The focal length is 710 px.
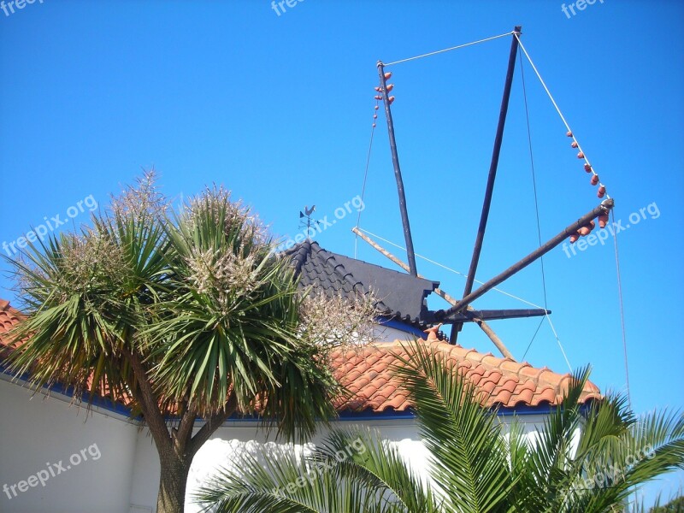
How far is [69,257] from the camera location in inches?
293

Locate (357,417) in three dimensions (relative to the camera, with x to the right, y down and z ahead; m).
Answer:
(0.21, 2.14, 9.43)

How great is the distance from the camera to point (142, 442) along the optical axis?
10664mm

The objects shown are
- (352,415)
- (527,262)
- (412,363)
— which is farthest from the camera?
(527,262)

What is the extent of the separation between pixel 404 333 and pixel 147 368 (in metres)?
7.63

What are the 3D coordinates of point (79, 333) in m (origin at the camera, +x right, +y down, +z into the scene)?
(-2.73, 0.79, 7.39)

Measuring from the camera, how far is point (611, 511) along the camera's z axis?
5.91m

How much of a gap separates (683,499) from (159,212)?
594 centimetres

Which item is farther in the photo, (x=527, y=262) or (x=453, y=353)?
(x=527, y=262)

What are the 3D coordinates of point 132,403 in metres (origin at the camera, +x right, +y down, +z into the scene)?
(-2.76, 1.93, 9.37)

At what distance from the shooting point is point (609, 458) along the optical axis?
612 cm

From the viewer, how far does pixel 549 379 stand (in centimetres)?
925

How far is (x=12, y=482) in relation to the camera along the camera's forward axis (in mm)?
8766

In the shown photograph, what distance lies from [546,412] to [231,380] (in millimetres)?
3886

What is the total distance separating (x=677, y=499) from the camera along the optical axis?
5227mm

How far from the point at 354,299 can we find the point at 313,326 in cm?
79

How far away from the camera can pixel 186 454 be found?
7883 millimetres

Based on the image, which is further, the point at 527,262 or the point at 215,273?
the point at 527,262

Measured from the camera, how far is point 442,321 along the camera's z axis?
17.6 m

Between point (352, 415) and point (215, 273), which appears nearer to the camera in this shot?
point (215, 273)

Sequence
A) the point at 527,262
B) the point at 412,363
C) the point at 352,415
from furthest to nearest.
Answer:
the point at 527,262 → the point at 352,415 → the point at 412,363

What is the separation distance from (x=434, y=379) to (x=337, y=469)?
4.79ft

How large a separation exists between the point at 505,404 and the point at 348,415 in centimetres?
206
